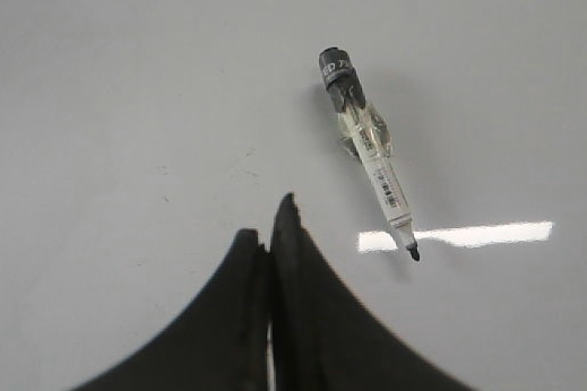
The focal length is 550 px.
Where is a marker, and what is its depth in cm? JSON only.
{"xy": [369, 150], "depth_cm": 32.9}
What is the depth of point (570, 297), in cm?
32.1
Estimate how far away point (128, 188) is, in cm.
35.9
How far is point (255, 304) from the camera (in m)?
0.09
